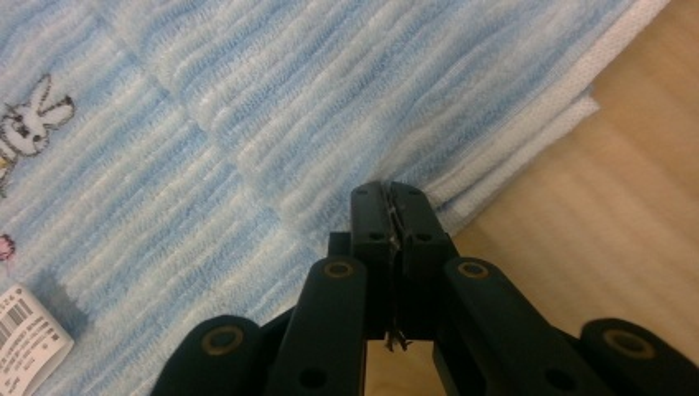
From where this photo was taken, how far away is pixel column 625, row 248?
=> 13cm
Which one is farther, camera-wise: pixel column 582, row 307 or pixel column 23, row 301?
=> pixel column 23, row 301
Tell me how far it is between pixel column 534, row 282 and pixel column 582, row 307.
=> 2cm
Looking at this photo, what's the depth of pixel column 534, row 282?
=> 13cm
